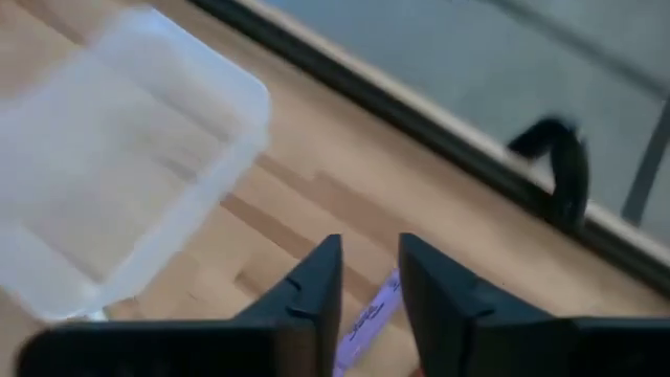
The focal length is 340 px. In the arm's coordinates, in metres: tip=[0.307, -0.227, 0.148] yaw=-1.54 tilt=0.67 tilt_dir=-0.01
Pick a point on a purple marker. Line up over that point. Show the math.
Purple marker: pixel (375, 315)
Going straight down, the gripper lands at: (348, 275)
Error right in the picture ≈ 0.020 m
Error up in the picture ≈ -0.030 m
Picture right, in the arm's axes = (cos(yaw), sin(yaw)) = (cos(-1.54), sin(-1.54)) = (0.031, -1.000)
Picture up, in the arm's axes = (-sin(yaw), cos(yaw)) = (1.000, 0.031)
Move = error right * picture right + error up * picture up = 0.020 * (0.031, -1.000) + (-0.030) * (1.000, 0.031) = (-0.029, -0.021) m
Goal = tip + move = (0.307, -0.227) + (-0.029, -0.021) = (0.278, -0.248) m
Distance to move = sqrt((-0.029)^2 + (-0.021)^2) = 0.036 m
Already lined up (within 0.02 m)? 0.036 >= 0.02, so no
